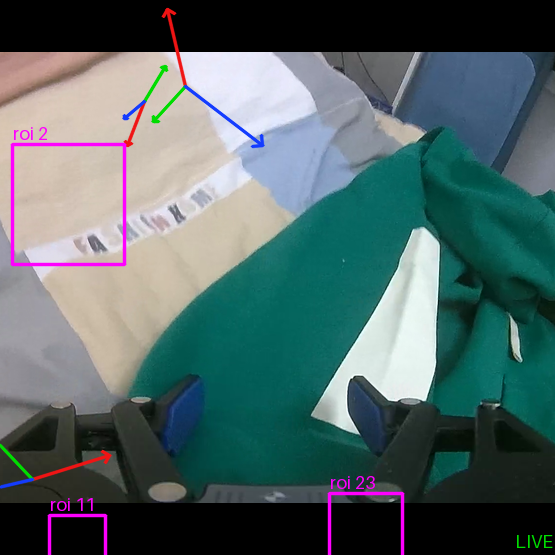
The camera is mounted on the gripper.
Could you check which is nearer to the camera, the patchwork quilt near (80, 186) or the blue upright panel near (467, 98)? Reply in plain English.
Comparing the patchwork quilt near (80, 186) with the blue upright panel near (467, 98), the nearer to the camera is the patchwork quilt.

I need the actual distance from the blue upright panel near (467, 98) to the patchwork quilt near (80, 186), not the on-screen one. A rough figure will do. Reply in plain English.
From the blue upright panel near (467, 98) to the patchwork quilt near (80, 186) it is 130 cm.

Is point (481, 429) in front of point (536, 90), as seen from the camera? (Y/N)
Y.

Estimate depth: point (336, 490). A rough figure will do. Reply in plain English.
Point (336, 490) lies at roughly 6 cm from the camera.

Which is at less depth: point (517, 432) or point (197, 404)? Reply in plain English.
When point (517, 432) and point (197, 404) are compared by distance to the camera, the closer is point (517, 432).

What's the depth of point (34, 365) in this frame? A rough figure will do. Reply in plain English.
The distance between the lens and point (34, 365) is 15 cm.

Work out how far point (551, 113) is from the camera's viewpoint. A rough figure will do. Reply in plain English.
From the viewpoint of this photo, point (551, 113) is 170 cm away.

